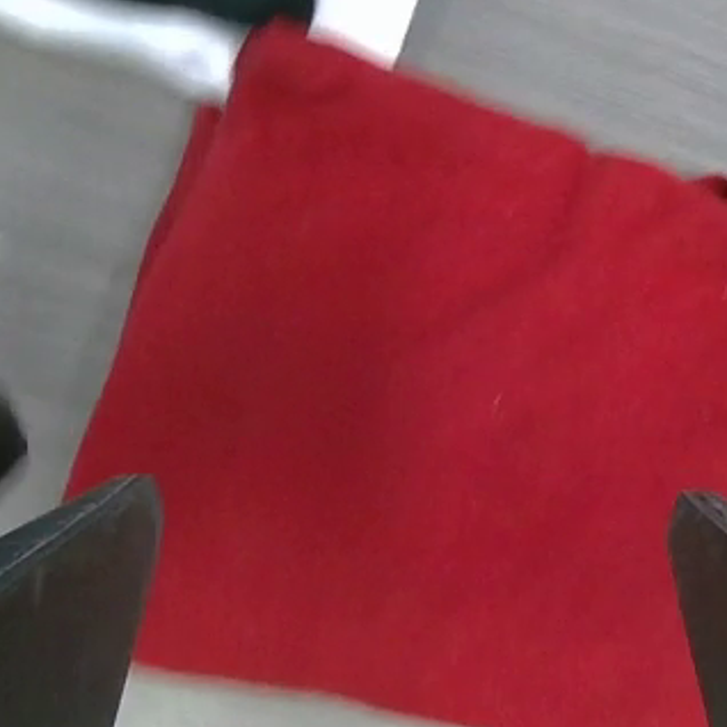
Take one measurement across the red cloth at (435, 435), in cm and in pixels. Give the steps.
Real span ≈ 19.1 cm
Edge pixels: (375, 705), (507, 116)
Span in the image = √((507 - 375)² + (705 - 116)²) = 604 px
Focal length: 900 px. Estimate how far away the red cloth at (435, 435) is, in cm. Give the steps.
Depth = focal length × real span / span in the image = 900 × 19.1 / 604 = 28.5 cm
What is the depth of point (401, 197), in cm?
28.0
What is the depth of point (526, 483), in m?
0.294
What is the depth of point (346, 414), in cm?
27.0
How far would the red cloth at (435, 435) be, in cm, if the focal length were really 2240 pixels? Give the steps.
Depth = focal length × real span / span in the image = 2240 × 19.1 / 604 = 70.8 cm
